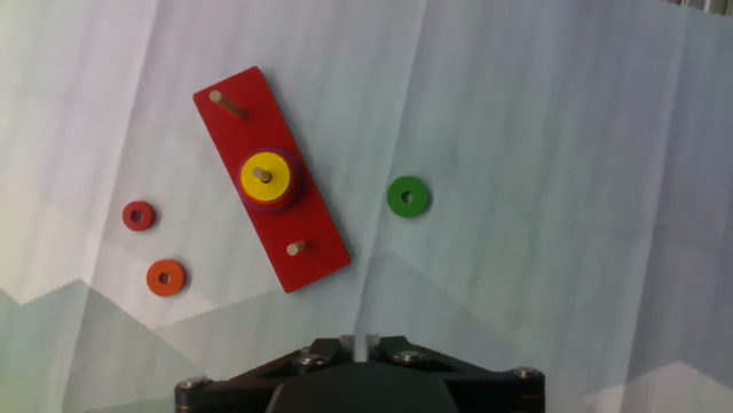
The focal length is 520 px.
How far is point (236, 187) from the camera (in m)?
0.41
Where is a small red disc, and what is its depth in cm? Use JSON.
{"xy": [139, 213], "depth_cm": 42.3}
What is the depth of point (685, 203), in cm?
43.0
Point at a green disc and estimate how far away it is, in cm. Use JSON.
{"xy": [408, 196], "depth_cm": 42.3}
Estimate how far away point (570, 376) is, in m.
0.42
